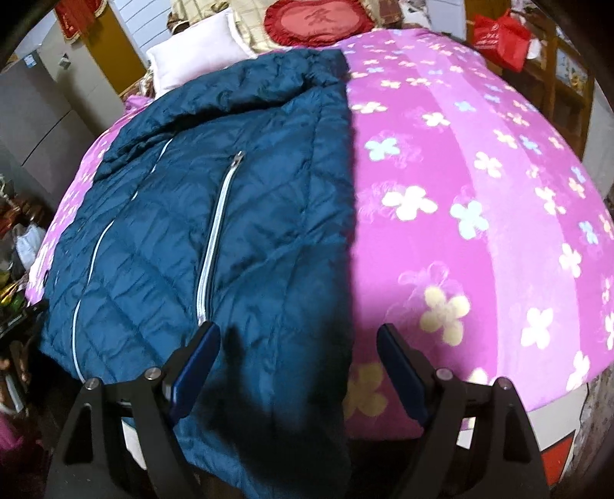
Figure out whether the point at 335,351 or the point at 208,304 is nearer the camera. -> the point at 335,351
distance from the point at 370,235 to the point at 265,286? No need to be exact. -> 8 centimetres
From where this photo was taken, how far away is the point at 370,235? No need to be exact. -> 17 centimetres
